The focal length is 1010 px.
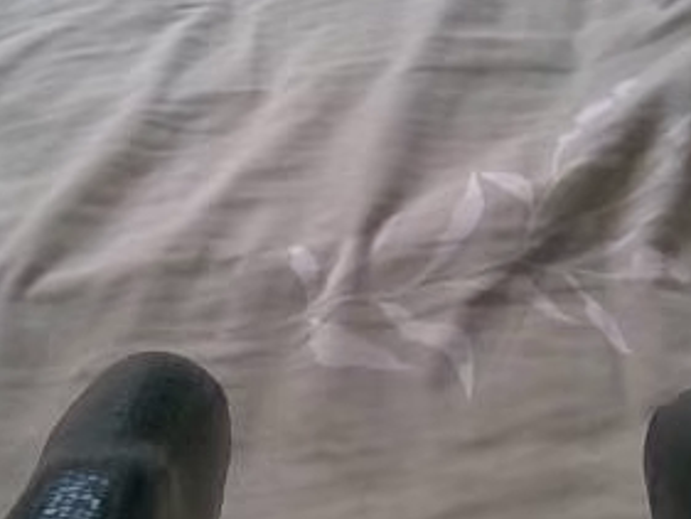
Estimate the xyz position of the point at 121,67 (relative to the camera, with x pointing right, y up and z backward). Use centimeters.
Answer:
(-10.6, 9.0, -48.6)

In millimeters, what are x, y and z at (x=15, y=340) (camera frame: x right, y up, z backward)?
(-129, -33, -391)

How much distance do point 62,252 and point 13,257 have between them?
0.022 metres

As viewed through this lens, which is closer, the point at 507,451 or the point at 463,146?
the point at 507,451

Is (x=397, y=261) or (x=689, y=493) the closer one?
(x=689, y=493)

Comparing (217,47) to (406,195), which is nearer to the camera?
(406,195)

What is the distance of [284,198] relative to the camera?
41.4cm

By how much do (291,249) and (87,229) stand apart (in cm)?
9.1

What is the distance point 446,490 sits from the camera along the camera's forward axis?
32.5 centimetres

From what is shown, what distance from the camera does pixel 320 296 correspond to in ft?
1.245

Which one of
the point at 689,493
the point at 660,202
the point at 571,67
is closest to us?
the point at 689,493

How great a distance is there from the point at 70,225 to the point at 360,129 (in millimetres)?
130

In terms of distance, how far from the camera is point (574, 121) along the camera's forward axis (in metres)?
0.410

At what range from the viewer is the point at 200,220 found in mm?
414

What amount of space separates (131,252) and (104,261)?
1.2cm

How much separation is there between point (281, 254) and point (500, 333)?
0.308 ft

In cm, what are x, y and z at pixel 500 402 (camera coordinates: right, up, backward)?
(5.5, -5.0, -34.2)

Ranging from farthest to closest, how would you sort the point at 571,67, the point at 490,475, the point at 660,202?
the point at 571,67 → the point at 660,202 → the point at 490,475

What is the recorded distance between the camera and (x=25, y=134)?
0.467m

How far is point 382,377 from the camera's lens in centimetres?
35.5

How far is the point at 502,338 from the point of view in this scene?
35.7cm

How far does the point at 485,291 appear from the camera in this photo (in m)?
0.369

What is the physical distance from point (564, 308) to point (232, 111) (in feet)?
0.594
